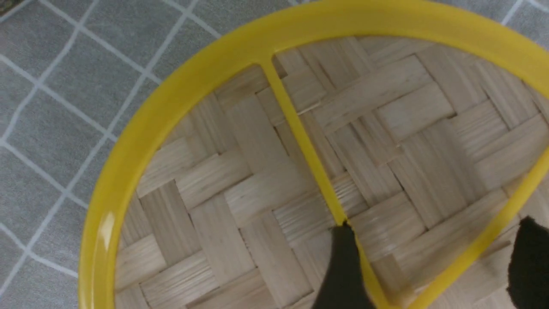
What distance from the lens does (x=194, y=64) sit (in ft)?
0.501

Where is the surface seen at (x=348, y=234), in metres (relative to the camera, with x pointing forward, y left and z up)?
(0.106, -0.018, -0.020)

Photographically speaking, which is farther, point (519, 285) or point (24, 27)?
point (24, 27)

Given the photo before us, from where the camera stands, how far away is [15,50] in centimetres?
22.4

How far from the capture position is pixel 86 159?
221 millimetres

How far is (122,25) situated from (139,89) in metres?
0.038

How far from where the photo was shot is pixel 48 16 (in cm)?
22.4

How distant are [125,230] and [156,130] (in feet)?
0.132

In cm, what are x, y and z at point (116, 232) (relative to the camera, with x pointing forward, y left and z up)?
(14.7, 6.3, -2.7)

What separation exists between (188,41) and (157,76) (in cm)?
2.7

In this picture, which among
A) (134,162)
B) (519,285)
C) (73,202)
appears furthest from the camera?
(73,202)

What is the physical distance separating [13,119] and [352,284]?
22.5cm

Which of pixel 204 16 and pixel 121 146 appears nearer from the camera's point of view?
pixel 121 146

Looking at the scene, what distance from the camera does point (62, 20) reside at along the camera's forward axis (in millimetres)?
224

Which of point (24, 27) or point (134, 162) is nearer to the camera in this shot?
point (134, 162)

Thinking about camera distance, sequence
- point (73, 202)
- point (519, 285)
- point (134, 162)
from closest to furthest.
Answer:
point (519, 285) → point (134, 162) → point (73, 202)

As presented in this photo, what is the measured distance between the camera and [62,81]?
0.224 meters

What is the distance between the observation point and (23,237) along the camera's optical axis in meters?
0.223

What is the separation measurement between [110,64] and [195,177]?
0.375ft

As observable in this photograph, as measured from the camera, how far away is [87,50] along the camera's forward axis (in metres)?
0.224

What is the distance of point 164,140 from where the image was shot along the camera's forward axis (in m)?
0.150

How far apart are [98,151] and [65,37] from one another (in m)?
0.068

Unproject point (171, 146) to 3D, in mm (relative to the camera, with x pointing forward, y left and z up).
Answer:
(152, 43, 6)
